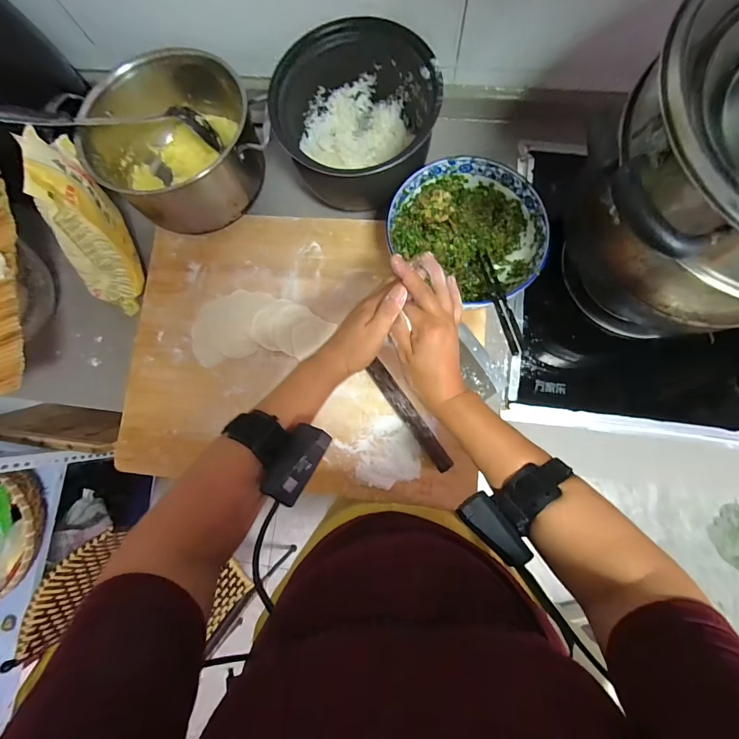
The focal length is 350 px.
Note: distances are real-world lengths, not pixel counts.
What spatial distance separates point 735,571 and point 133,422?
181.3 centimetres

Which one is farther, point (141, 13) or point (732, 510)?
point (732, 510)

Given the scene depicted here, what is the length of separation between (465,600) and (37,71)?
37.13 inches

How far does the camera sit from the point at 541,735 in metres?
0.284

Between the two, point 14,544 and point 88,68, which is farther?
point 14,544

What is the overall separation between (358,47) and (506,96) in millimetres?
250

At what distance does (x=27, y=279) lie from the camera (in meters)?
0.573

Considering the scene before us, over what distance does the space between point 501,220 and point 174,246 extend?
0.537 m

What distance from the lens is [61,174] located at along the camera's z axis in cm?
44.6

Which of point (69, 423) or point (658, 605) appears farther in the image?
point (69, 423)

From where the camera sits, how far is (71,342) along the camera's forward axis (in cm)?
63.4

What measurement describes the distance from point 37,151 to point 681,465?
1848 mm

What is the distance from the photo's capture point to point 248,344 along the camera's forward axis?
1.915 feet

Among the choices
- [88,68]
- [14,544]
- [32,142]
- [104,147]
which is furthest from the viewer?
[14,544]

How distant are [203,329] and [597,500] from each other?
57.6 centimetres

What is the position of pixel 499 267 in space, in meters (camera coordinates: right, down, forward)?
(0.203, -0.159, 0.549)

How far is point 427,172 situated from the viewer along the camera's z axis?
527 mm

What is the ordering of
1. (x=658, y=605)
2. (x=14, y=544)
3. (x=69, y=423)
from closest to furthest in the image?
1. (x=658, y=605)
2. (x=14, y=544)
3. (x=69, y=423)

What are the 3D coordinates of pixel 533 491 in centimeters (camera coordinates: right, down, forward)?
(15.1, 11.2, 32.4)

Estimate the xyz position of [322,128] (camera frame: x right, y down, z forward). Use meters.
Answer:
(-0.080, -0.407, 0.596)

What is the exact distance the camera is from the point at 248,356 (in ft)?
1.913

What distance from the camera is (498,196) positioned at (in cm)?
53.7

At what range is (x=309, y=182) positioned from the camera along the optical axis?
0.558 metres
